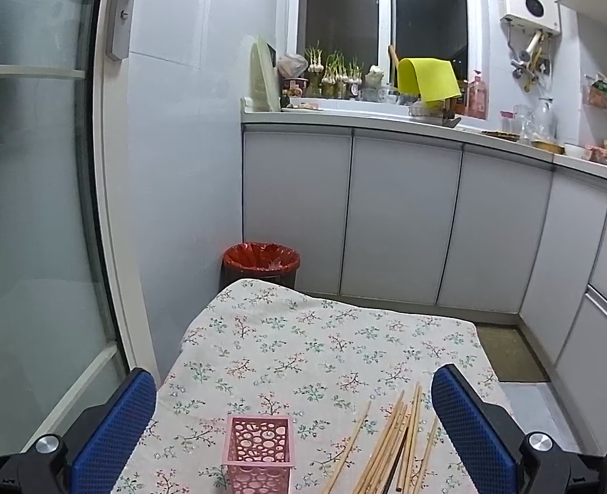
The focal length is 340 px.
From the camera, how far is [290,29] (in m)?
1.63

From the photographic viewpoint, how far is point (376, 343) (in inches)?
26.65

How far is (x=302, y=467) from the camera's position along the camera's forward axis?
397 mm

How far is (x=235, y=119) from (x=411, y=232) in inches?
29.50

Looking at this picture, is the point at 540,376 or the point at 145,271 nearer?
the point at 145,271

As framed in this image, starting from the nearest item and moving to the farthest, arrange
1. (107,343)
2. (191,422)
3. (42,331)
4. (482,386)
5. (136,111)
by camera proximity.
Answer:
1. (42,331)
2. (107,343)
3. (191,422)
4. (482,386)
5. (136,111)

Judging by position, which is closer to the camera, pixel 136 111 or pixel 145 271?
pixel 136 111

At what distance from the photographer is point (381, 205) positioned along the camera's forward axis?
121.9 centimetres

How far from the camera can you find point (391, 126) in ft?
3.64

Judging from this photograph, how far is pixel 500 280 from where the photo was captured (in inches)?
48.51

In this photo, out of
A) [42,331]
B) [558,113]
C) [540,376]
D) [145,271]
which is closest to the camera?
[42,331]

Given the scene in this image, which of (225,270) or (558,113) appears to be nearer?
(225,270)

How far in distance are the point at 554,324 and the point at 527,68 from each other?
1.28 m

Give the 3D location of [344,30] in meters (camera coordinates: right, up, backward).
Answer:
(0.227, 1.187, -1.606)

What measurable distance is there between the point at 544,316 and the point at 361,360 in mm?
909

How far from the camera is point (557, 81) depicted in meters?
1.28

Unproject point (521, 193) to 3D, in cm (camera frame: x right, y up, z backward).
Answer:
(82.6, 22.0, -110.7)

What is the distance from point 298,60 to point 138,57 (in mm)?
1198

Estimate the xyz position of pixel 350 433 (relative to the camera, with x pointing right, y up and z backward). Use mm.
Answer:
(73, -278, -459)

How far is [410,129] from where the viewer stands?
43.40 inches

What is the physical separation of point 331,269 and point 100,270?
1014 mm

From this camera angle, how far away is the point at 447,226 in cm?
120.2

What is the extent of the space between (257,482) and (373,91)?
68.62 inches
